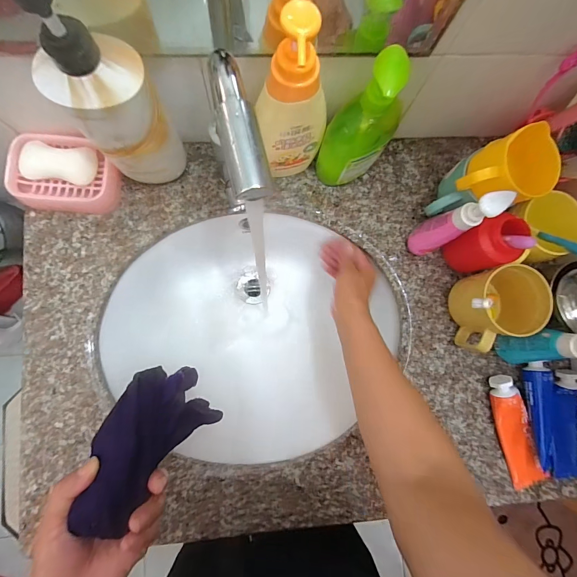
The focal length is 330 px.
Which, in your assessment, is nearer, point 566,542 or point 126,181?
point 126,181

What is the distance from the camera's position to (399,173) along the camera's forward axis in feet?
1.618

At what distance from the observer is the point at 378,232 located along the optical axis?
48.0cm

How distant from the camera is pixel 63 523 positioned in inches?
10.27

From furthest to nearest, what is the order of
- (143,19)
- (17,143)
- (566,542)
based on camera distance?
(566,542), (17,143), (143,19)

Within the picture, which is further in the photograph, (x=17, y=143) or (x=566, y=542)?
(x=566, y=542)

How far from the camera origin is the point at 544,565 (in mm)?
1231

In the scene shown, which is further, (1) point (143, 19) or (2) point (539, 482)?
(2) point (539, 482)

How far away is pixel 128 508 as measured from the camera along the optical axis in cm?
26.6

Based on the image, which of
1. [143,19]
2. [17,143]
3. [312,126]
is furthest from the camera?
[17,143]

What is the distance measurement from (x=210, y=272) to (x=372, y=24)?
0.415 metres

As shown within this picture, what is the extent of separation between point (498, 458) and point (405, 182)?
0.409m

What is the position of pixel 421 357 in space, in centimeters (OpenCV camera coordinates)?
(18.7, 9.6, 46.5)

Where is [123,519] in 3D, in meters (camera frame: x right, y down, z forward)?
(-0.130, 0.182, 0.262)

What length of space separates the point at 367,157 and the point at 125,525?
447 millimetres

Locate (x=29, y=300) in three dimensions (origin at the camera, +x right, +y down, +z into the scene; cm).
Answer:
(-33.9, 1.6, 43.6)

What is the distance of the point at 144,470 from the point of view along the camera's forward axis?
0.939 ft

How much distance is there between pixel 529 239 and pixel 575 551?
5.091ft

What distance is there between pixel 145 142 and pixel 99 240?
0.559ft

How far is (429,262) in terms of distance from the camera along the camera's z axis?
1.579ft

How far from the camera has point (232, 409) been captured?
56.6 cm

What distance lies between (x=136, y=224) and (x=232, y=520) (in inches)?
16.12

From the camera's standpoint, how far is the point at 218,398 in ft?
1.865
